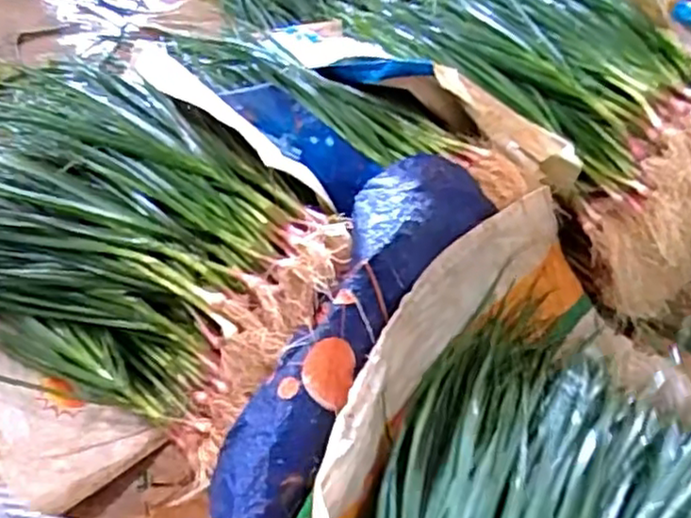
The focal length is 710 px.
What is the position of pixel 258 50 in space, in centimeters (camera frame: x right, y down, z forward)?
(-14.3, -34.4, 113.8)

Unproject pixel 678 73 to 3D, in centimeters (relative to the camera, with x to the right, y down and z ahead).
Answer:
(48.5, -27.0, 102.3)

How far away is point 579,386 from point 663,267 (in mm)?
288

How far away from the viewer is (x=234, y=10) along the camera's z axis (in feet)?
5.58

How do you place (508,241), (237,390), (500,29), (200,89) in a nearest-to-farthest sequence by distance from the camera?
(237,390), (508,241), (200,89), (500,29)

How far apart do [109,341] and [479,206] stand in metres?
0.48

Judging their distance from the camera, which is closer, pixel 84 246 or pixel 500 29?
pixel 84 246

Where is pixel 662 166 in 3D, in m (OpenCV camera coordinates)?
(0.416, -0.123, 0.933)

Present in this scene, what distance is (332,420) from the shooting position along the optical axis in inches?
25.77

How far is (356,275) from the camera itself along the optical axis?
0.73m

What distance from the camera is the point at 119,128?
916 millimetres

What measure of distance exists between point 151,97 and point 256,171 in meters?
0.22

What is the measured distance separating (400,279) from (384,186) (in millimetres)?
137

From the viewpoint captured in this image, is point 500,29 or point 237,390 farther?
point 500,29

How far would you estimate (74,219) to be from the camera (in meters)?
0.84

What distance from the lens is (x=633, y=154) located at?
3.103 feet

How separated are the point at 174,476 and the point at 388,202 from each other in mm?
386

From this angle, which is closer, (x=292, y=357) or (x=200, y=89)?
(x=292, y=357)

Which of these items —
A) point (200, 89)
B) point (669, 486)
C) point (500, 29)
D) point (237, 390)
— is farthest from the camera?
point (500, 29)

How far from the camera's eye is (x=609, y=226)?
94.6 centimetres

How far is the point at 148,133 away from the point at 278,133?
0.631ft

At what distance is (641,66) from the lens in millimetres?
992

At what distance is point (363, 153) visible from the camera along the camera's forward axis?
99.8cm
